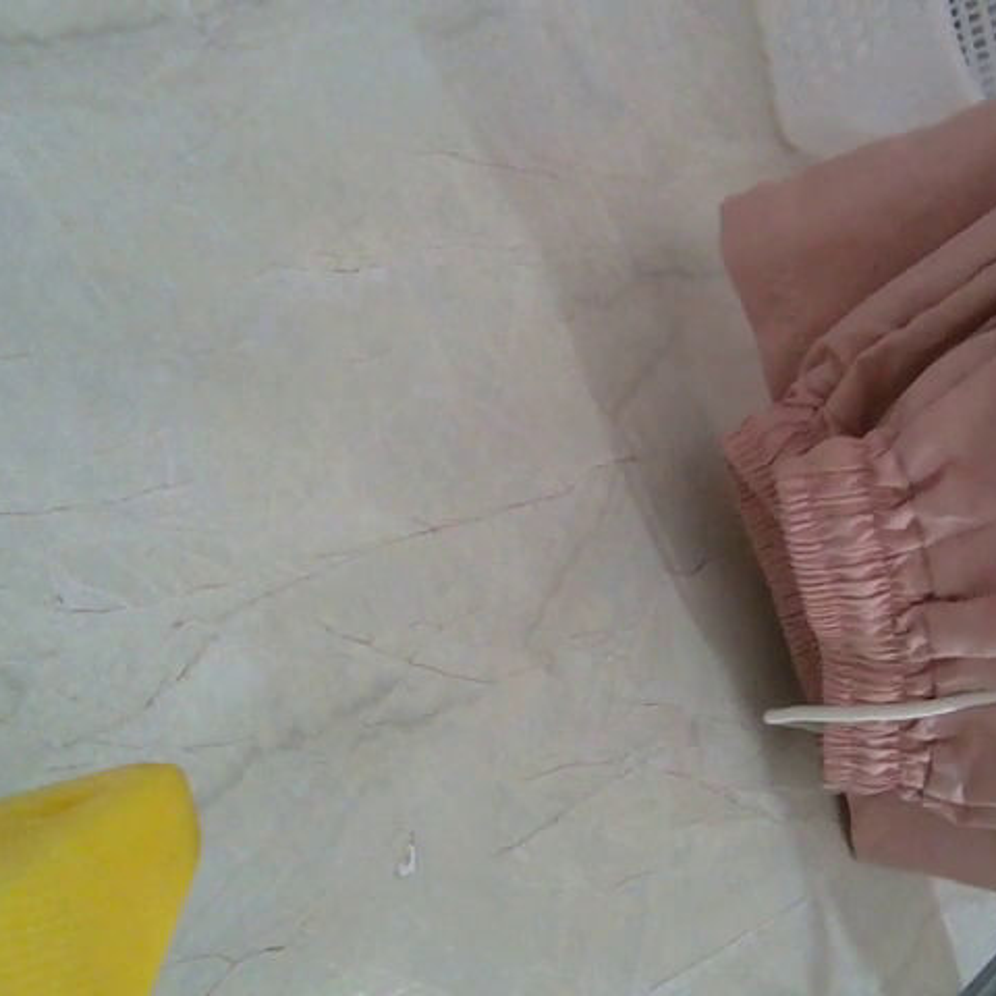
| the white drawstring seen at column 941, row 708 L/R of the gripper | right |
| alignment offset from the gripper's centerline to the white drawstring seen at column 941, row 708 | right: 11.1 centimeters, then down: 10.4 centimeters |
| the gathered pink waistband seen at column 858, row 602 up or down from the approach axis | down |
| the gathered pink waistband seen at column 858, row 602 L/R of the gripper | right |
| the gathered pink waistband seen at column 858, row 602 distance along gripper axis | 15.2 centimeters |
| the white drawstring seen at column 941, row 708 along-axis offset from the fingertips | 13.8 centimeters |
